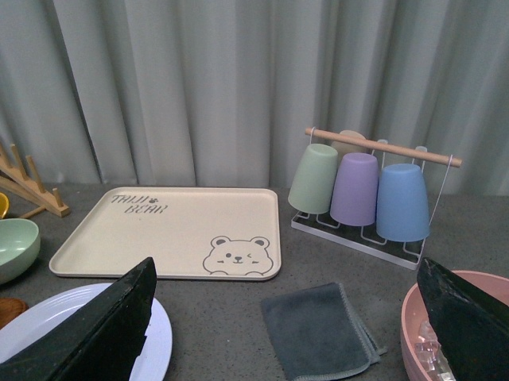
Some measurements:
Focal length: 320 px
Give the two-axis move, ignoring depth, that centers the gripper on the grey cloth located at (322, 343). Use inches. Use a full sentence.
Before approaching the grey cloth, the arm must first move 2.9 inches to the right and 11.2 inches down.
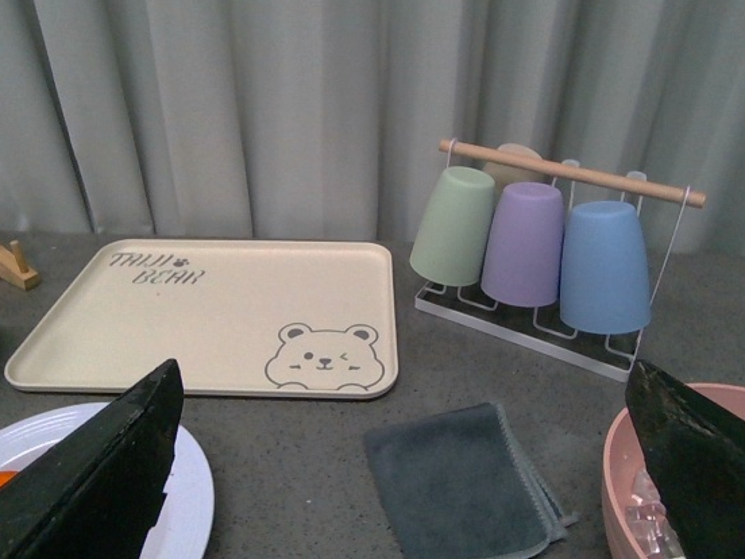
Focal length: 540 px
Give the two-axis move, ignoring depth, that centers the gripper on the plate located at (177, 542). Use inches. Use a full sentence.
Before approaching the plate located at (177, 542), the arm must first move 4.8 inches to the left and 10.6 inches down.
